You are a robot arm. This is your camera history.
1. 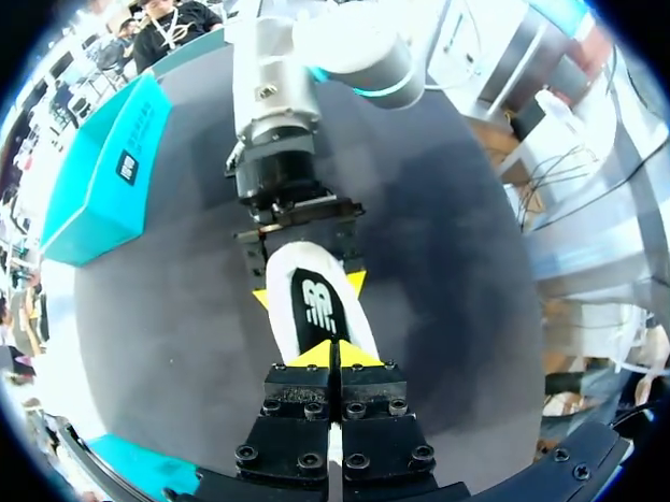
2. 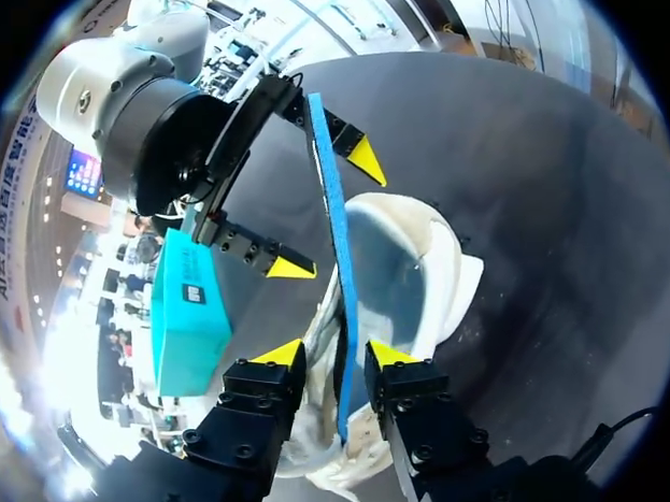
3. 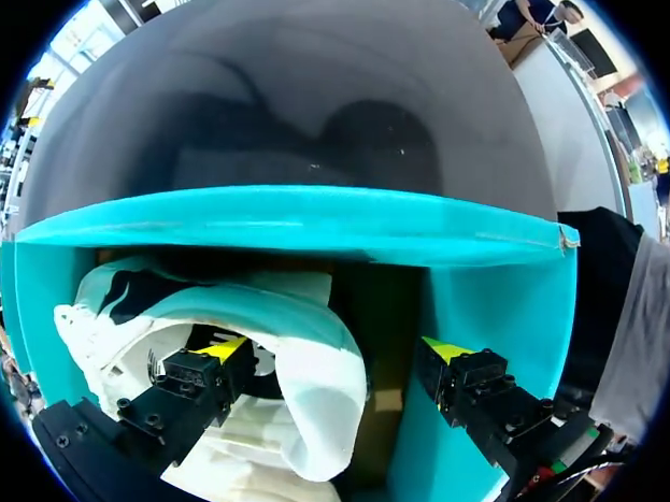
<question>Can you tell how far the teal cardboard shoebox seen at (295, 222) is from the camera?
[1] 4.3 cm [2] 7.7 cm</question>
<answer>1</answer>
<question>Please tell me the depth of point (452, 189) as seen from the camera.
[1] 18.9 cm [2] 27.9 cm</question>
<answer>1</answer>
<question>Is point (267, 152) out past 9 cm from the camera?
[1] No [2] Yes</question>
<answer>2</answer>
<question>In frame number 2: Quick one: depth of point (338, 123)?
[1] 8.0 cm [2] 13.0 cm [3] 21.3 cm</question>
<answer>2</answer>
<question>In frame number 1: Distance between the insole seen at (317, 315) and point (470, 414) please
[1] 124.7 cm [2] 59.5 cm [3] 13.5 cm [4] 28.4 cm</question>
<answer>4</answer>
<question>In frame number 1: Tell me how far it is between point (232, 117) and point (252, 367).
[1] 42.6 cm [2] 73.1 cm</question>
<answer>1</answer>
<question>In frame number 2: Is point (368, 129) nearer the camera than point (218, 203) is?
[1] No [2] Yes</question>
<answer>1</answer>
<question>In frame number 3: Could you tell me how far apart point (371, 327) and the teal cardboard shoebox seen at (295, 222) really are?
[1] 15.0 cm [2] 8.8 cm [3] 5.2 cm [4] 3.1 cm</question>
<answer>1</answer>
